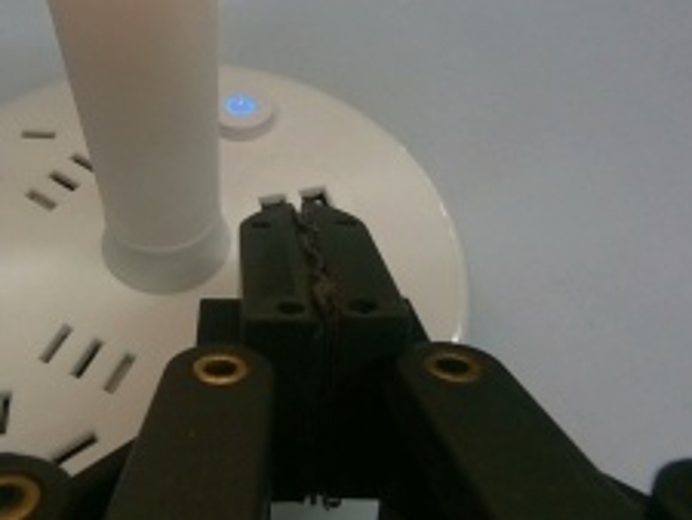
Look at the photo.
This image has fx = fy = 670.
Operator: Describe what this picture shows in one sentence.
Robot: A black gripper with its jaws together is in front of a round white base that has slots, an upright white column and a small button with a glowing blue power symbol.
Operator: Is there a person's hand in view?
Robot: No, there isn't.
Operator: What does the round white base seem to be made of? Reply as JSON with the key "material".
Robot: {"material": "plastic"}
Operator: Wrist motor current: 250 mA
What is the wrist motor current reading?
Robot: The wrist motor current is 250 mA.
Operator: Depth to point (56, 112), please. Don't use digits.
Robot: Fifteen centimetres
